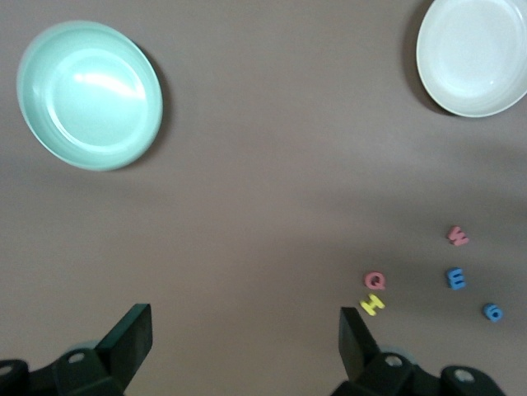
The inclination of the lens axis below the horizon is 78°.
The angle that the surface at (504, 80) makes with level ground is 12°.
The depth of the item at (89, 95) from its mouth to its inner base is 2 cm.
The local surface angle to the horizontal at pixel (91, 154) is 27°.
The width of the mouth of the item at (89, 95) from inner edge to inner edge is 19 cm.
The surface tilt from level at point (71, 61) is 8°.
